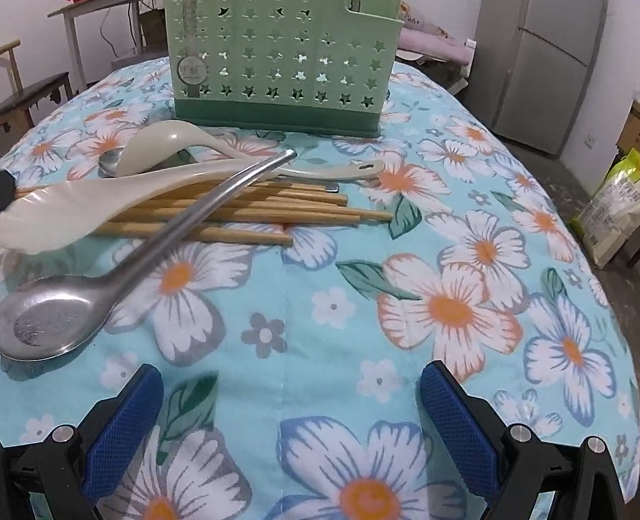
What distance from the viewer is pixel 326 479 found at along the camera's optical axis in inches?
3.20

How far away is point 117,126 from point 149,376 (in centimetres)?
22.0

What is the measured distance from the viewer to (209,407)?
9.3cm

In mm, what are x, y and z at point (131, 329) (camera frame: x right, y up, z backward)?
(-74, -27, -108)

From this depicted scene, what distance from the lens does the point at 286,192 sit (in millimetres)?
170

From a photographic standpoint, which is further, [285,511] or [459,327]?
[459,327]

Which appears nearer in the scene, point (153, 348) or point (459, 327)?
point (153, 348)

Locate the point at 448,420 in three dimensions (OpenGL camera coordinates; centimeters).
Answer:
(4.1, -4.8, -8.4)

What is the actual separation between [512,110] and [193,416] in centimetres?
210.4

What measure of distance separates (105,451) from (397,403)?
9.3 cm

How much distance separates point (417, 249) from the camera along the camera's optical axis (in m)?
0.157

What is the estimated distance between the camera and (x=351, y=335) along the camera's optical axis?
0.391 ft

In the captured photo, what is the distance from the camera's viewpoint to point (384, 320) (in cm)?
12.6

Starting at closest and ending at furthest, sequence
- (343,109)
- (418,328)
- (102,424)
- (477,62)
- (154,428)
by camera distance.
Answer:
(102,424)
(154,428)
(418,328)
(343,109)
(477,62)

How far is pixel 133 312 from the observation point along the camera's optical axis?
0.371 ft

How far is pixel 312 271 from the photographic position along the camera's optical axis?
0.138m

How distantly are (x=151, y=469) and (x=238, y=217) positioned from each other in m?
0.119

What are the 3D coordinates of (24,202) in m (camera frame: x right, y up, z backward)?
(-0.164, 0.037, -0.119)

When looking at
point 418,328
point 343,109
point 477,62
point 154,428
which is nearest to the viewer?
point 154,428

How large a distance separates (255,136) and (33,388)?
202 mm

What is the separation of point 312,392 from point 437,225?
11.8 centimetres

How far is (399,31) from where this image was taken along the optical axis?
18.4cm

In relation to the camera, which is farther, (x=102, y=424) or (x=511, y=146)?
(x=511, y=146)
